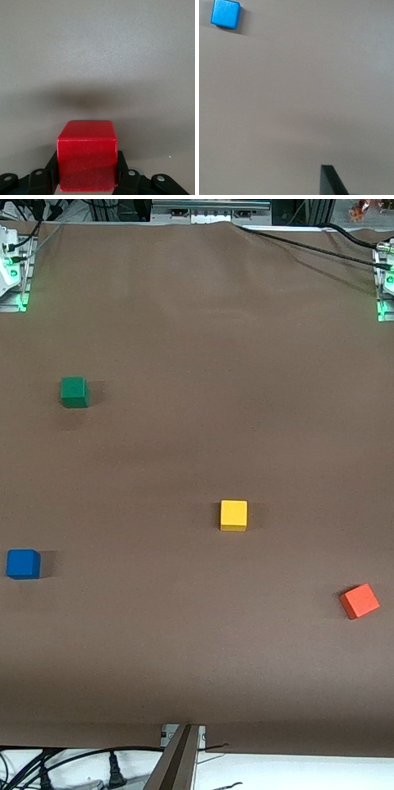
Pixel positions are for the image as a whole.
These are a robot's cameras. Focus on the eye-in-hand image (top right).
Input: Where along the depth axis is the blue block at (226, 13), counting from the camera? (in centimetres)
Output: Around 46.4 centimetres
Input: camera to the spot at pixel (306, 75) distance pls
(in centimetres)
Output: Around 55.5 centimetres
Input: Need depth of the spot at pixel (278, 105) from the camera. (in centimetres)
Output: Around 56.1 centimetres
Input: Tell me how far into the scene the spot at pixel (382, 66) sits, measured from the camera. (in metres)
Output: Around 0.575 metres
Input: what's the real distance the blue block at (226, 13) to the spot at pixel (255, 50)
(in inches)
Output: Around 4.0 inches
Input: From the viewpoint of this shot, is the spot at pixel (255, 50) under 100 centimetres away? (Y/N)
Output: Y
